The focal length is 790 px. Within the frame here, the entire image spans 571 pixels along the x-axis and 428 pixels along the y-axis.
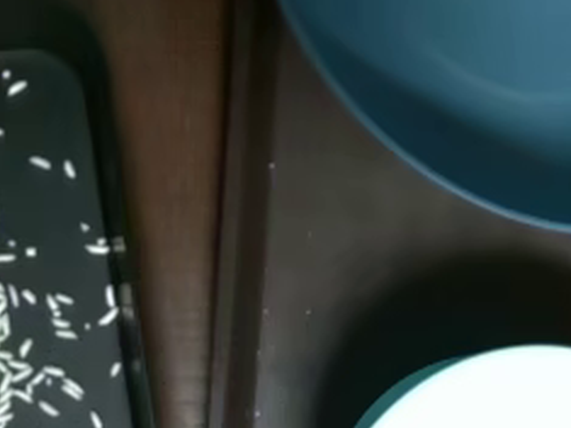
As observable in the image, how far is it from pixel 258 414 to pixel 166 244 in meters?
0.060

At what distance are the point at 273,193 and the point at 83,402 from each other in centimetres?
8.6

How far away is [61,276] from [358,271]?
0.296 feet

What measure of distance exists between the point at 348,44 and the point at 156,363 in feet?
0.366

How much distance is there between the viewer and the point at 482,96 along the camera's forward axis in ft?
0.816

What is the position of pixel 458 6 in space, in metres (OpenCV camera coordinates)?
(0.054, -0.064, 0.249)

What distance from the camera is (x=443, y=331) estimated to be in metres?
0.253

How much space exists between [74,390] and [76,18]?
0.362 feet

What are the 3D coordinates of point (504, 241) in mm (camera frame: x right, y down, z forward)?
(72, 9, 255)

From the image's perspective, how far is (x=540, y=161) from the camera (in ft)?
0.798

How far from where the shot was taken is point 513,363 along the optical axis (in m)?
0.247

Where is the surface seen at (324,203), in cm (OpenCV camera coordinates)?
(1.2, -0.3, 24.8)

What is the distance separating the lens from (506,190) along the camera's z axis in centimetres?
21.9

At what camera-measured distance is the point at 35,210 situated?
23.7cm

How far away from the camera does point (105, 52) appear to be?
24.0 cm

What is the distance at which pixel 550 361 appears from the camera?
0.241 m

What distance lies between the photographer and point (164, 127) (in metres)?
0.242

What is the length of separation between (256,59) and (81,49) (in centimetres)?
5.1
